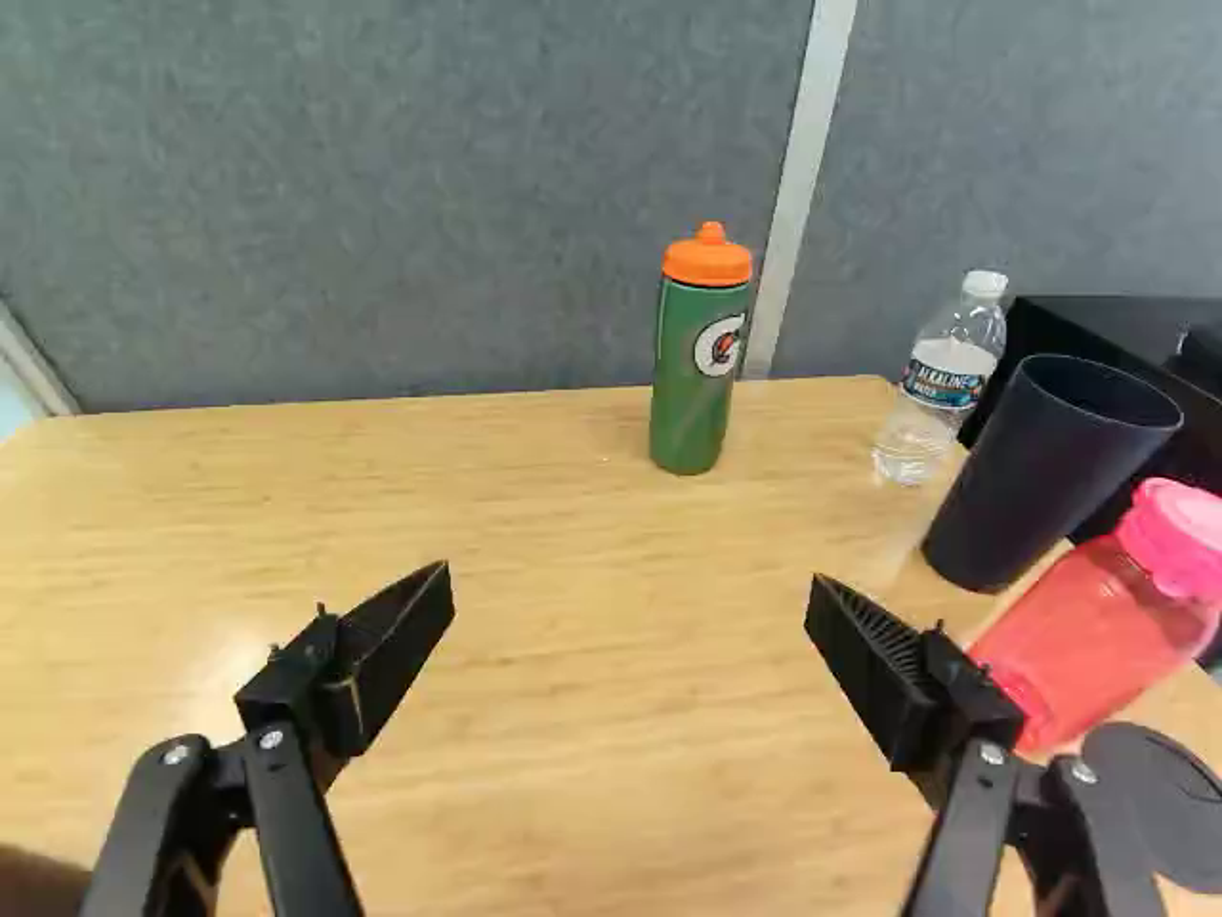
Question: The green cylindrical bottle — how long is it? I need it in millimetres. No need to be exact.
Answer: 220

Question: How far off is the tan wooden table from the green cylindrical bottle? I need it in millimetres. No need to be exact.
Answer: 219

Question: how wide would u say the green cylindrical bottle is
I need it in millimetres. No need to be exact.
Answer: 73

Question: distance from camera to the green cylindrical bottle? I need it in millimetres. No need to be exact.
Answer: 404

